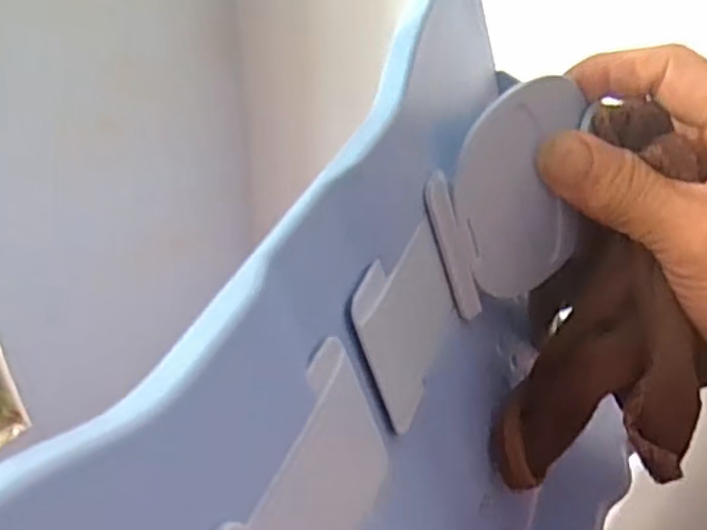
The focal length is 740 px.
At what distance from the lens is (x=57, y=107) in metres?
0.587

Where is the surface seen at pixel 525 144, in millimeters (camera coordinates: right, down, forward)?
(56, -39, 237)

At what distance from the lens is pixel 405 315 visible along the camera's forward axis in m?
0.201

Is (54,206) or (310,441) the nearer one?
(310,441)

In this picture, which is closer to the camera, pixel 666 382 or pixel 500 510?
pixel 666 382

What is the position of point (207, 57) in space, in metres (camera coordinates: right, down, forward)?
(-0.134, -0.192, 0.688)

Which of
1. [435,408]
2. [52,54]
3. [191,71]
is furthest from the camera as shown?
[191,71]

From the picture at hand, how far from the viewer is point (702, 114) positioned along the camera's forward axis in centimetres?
23.5

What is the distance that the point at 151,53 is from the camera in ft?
2.079

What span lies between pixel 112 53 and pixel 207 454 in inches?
21.46

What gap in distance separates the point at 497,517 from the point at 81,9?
1.649 ft

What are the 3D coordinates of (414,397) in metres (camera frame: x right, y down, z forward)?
(0.017, 0.037, 0.206)

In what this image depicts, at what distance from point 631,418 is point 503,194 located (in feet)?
0.275

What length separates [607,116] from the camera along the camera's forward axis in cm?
24.2

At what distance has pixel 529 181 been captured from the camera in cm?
24.2

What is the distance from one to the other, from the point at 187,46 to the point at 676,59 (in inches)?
20.30

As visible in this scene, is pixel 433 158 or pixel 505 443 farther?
pixel 505 443

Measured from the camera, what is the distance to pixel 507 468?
250 millimetres

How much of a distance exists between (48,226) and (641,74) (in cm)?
49.5

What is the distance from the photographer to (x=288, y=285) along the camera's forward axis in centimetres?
15.4

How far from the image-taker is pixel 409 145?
0.211m

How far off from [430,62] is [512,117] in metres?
0.031

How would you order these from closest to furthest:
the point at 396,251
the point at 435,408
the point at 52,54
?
1. the point at 396,251
2. the point at 435,408
3. the point at 52,54
